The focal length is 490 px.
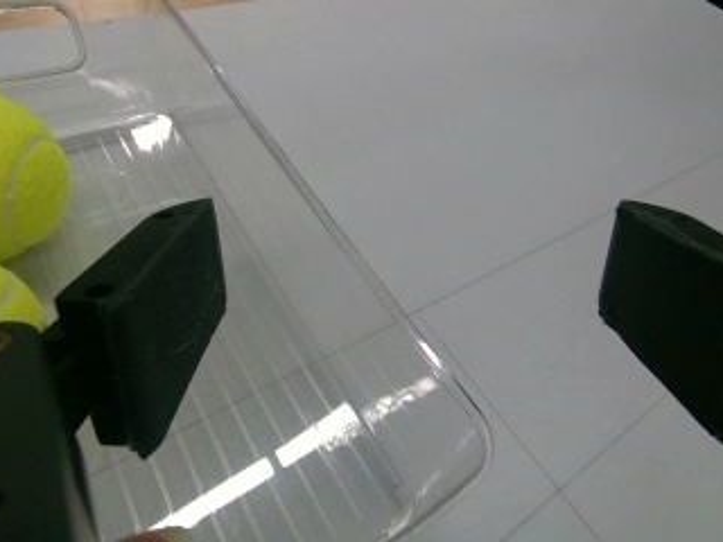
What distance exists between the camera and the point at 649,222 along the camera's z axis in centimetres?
8.7

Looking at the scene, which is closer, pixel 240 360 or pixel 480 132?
pixel 240 360

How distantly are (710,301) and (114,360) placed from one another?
9.1 centimetres

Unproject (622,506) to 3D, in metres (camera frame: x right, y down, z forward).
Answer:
(0.098, 0.089, 0.179)

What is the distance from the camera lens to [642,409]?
0.205 m

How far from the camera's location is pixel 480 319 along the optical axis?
223mm

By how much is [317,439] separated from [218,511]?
0.040 meters

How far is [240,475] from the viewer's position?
16.8 centimetres

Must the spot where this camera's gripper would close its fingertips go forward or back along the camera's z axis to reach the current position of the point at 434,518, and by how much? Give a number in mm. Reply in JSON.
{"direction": "forward", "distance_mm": 59}

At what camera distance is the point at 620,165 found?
0.315m

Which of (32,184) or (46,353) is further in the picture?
(32,184)

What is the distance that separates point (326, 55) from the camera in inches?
13.79

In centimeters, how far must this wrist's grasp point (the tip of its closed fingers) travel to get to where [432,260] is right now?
13.6

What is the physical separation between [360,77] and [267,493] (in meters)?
0.270

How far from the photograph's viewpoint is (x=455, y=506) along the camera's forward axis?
0.171 meters

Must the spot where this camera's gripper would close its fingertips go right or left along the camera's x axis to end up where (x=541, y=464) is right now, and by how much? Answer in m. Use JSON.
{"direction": "right", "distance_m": 0.060}

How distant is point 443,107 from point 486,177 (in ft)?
0.231

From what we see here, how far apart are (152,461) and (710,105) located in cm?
46.3

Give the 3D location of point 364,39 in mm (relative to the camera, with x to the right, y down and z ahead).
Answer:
(3, -176, 372)

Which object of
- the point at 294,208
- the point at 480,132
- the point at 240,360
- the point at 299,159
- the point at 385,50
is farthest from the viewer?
the point at 385,50

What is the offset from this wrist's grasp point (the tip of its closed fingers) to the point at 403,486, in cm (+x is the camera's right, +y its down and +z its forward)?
(0.6, 8.1, 6.6)

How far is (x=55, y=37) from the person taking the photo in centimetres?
32.3

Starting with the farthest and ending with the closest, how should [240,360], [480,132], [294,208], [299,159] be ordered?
[480,132], [299,159], [294,208], [240,360]

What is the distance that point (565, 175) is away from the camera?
300mm

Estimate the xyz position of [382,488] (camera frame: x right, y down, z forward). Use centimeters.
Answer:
(0.8, 7.6, 17.1)

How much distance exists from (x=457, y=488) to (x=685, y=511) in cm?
9.1

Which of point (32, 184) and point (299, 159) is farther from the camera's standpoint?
point (299, 159)
